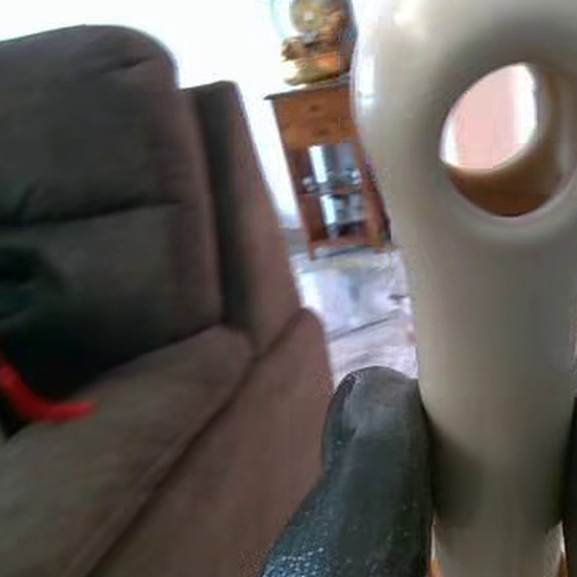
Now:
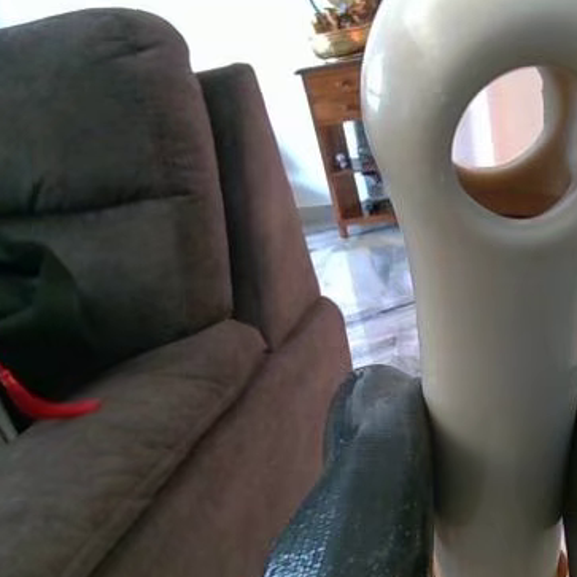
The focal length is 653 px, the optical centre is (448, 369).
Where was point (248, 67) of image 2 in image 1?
[233, 84]
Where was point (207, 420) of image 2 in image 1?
[200, 421]
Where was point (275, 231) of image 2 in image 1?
[261, 240]
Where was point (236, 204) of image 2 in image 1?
[223, 213]
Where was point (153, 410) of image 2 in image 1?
[148, 411]
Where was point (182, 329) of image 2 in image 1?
[172, 335]
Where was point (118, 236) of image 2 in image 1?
[109, 243]
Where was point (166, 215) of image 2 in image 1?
[157, 223]
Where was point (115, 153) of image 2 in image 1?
[106, 162]
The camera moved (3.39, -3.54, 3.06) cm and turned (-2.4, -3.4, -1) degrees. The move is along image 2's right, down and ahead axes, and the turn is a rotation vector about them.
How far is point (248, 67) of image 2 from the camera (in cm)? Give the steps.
Same point in image 1: (233, 84)
Lens distortion: small
Without the rotation = (233, 84) rotated by (2.4, 3.4, 1) degrees = (277, 53)
Disparity in x = 277 - 248 = 29 px
Pixels from centre = 277 - 448 = -171 px
Depth = (focal length × move right - pixels from centre × move ahead) / disparity = (653 × 3.39 - (-171) × 3.06) / 29 = (2213.67 - (-523.26)) / 29 = 2736.93 / 29 = 94.4 cm
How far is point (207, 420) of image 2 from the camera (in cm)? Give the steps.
Same point in image 1: (200, 421)
Lens distortion: small
Without the rotation = (200, 421) rotated by (2.4, 3.4, 1) degrees = (243, 389)
Disparity in x = 243 - 207 = 36 px
Pixels from centre = 243 - 448 = -205 px
Depth = (focal length × move right - pixels from centre × move ahead) / disparity = (653 × 3.39 - (-205) × 3.06) / 36 = (2213.67 - (-627.3)) / 36 = 2840.97 / 36 = 78.9 cm
